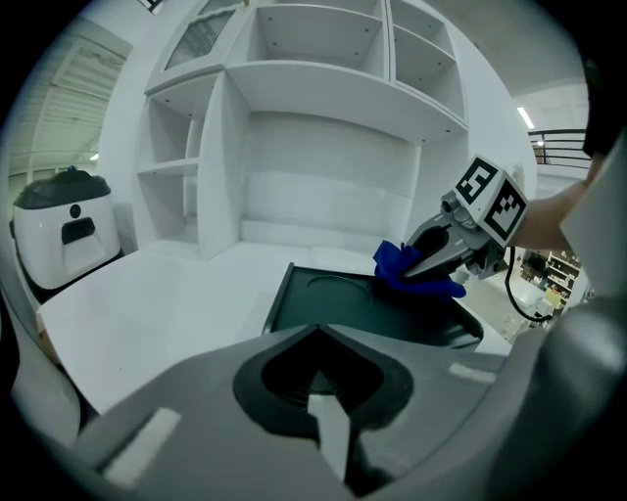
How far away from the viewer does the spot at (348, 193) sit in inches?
21.5
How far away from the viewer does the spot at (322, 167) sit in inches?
20.1
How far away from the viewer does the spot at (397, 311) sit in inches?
6.3
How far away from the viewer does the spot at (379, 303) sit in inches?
6.7
